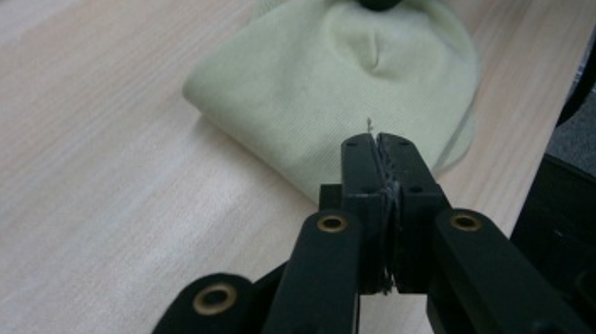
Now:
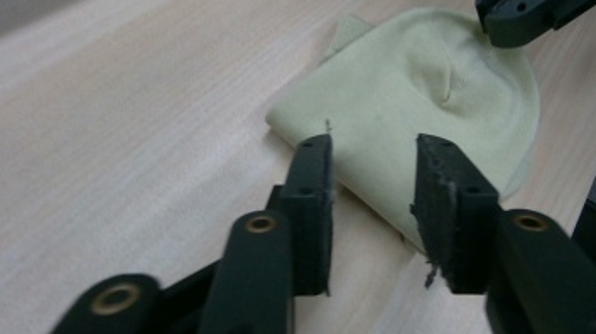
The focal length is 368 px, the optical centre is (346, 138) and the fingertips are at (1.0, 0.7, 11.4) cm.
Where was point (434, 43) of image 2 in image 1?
[355, 11]
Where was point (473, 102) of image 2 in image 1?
[404, 62]
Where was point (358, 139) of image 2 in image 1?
[282, 111]
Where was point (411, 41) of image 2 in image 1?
[335, 12]
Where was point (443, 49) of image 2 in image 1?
[364, 15]
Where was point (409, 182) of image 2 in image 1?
[334, 158]
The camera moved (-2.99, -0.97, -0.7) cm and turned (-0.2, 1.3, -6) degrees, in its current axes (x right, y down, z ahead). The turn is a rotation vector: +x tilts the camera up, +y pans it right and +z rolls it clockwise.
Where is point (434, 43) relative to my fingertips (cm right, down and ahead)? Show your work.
Same point in image 1: (355, 11)
Lens distortion: small
With the camera's turn undone = (355, 11) rotated by (0.2, -1.3, 6) degrees = (360, 11)
Shift in x = 360 - 434 = -74 px
Pixels from centre = 360 - 346 = 14 px
Depth = (focal length * move right - pixels from centre * move ahead) / shift = (368 * (-2.99) - 14 * (-0.7)) / (-74) = (-1100.32 - (-9.8)) / (-74) = -1090.52 / (-74) = 14.7 cm
Right of the camera = (x - centre x) * depth / focal length = (434 - 346) * 14.7 / 368 = 3.5 cm
Down from the camera = (y - centre y) * depth / focal length = (43 - 138) * 14.7 / 368 = -3.8 cm
Offset = (right, down, depth) - fingertips = (3.5, -3.8, 14.7) - (1.0, 0.7, 11.4) = (2.5, -4.5, 3.3) cm
If I closed now, would that point be between the fingertips? no
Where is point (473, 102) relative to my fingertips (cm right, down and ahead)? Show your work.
Same point in image 1: (404, 62)
Lens distortion: small
With the camera's turn undone = (404, 62) rotated by (0.2, -1.3, 6) degrees = (403, 67)
Shift in x = 403 - 473 = -70 px
Pixels from centre = 403 - 346 = 57 px
Depth = (focal length * move right - pixels from centre * move ahead) / shift = (368 * (-2.99) - 57 * (-0.7)) / (-70) = (-1100.32 - (-39.9)) / (-70) = -1060.42 / (-70) = 15.1 cm
Right of the camera = (x - centre x) * depth / focal length = (473 - 346) * 15.1 / 368 = 5.2 cm
Down from the camera = (y - centre y) * depth / focal length = (102 - 138) * 15.1 / 368 = -1.5 cm
Offset = (right, down, depth) - fingertips = (5.2, -1.5, 15.1) - (1.0, 0.7, 11.4) = (4.2, -2.2, 3.7) cm
If I closed now, would that point be between the fingertips? no
